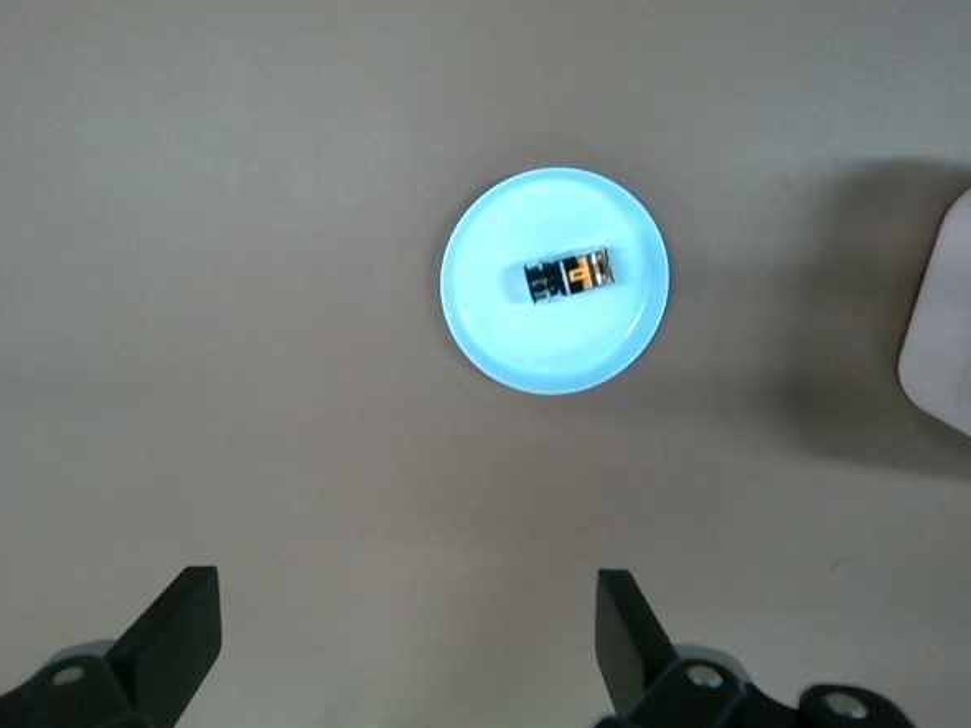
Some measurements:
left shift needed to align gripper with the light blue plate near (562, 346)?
no
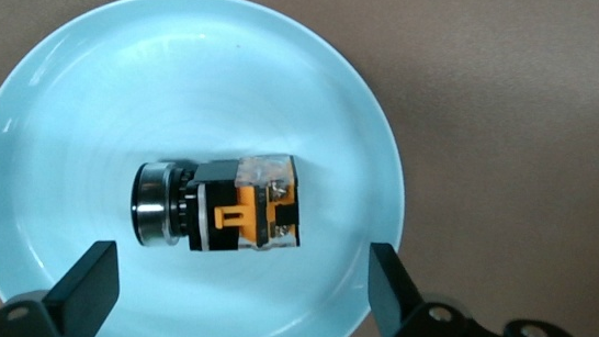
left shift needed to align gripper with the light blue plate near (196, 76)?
yes
